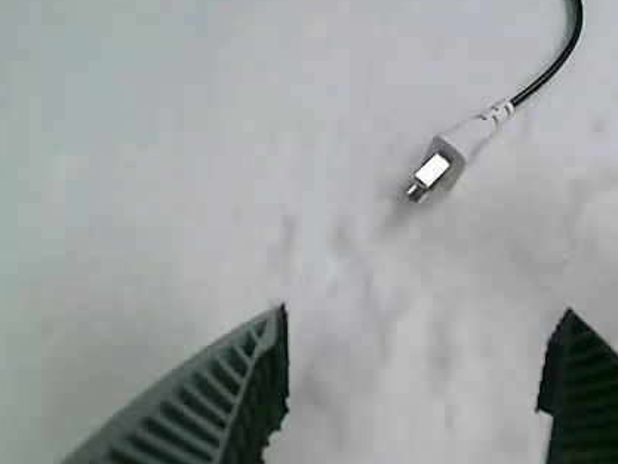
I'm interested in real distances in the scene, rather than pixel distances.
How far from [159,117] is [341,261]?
92 mm

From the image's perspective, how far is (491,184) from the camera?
20.8 cm

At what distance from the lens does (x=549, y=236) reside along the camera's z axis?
0.196 metres

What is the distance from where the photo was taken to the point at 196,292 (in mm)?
210

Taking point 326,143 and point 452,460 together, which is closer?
point 452,460

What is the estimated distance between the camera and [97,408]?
0.198 meters

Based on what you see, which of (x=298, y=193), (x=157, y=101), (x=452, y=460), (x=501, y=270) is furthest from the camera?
(x=157, y=101)

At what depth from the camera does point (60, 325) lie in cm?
21.3

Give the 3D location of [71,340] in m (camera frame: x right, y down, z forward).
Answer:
(-0.073, 0.033, 0.210)

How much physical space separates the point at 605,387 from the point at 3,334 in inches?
7.13

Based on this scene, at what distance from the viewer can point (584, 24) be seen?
228mm

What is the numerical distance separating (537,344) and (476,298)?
0.066 feet

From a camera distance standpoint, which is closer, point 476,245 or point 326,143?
point 476,245

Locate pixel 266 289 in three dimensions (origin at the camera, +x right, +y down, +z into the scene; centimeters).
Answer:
(-1.3, 1.8, 20.6)

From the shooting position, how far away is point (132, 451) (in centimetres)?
9.1

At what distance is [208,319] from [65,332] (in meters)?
0.046

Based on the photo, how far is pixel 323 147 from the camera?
0.742ft

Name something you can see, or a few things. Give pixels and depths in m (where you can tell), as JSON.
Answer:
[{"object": "loose white plug", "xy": [436, 169], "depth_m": 0.198}, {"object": "curved black cable", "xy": [577, 12]}]
